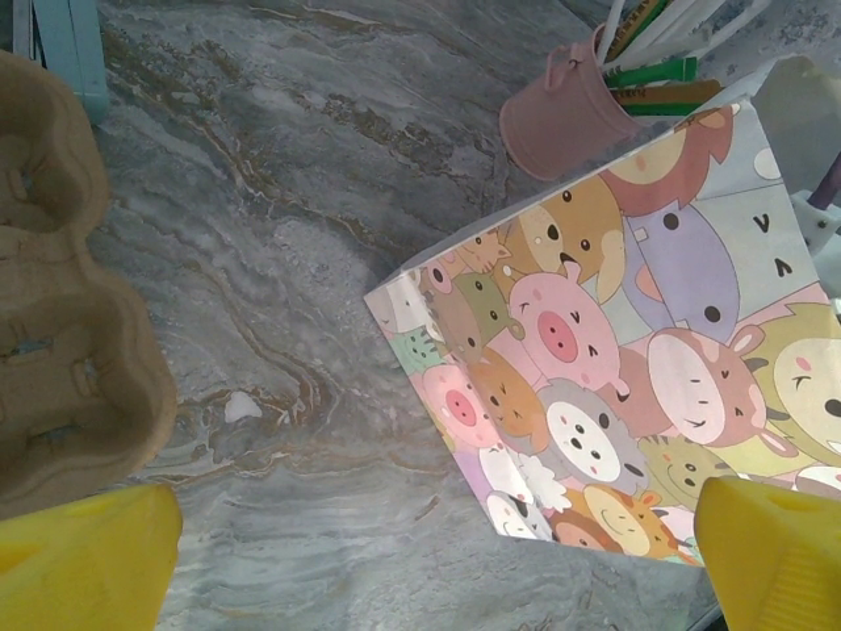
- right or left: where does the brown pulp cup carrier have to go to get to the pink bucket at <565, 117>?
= right
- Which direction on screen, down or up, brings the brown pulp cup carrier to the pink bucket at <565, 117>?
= up
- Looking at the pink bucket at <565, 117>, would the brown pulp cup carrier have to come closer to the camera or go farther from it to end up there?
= farther
